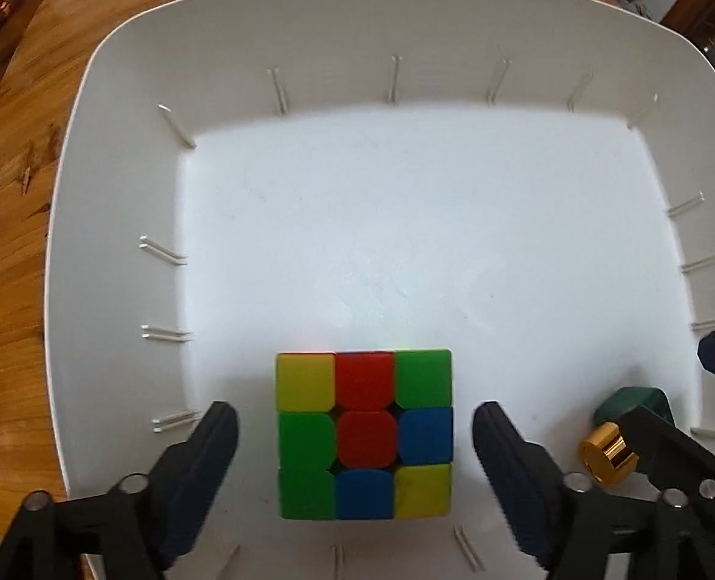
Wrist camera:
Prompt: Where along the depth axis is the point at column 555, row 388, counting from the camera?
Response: 157mm

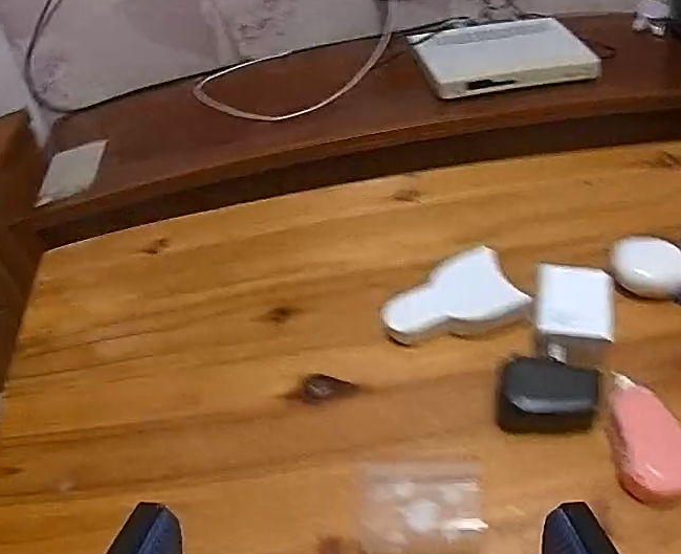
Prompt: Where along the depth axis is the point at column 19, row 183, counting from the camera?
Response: 1127mm

